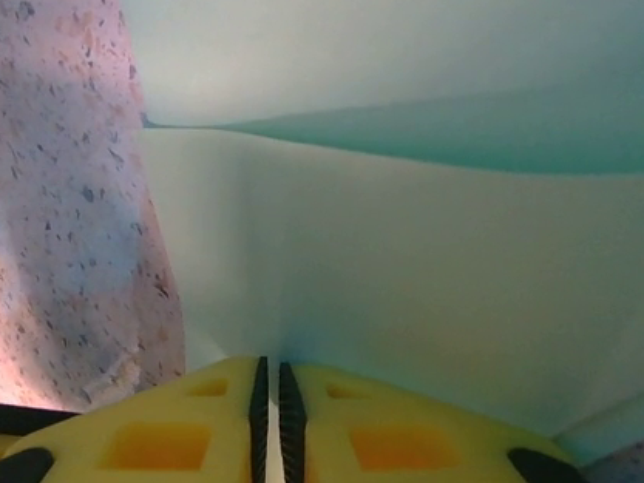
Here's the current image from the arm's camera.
the sheet near (439,17) gripper-relative location	2cm to the right / 6cm up / 1cm back
